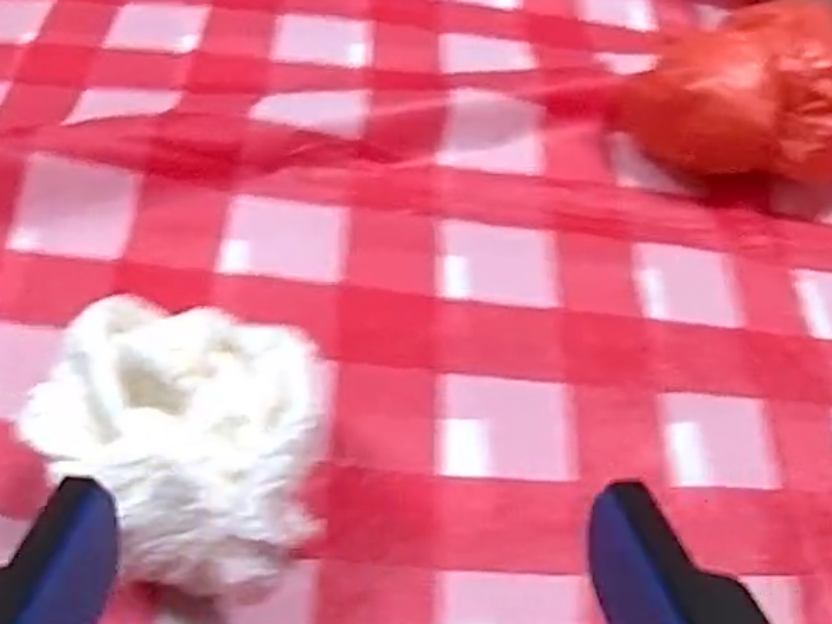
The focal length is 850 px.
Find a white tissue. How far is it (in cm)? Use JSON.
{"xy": [196, 416], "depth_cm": 16.4}
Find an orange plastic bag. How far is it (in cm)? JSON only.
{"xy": [768, 89], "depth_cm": 26.2}
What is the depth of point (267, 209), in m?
0.256
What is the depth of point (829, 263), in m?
0.268
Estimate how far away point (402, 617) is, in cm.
18.1
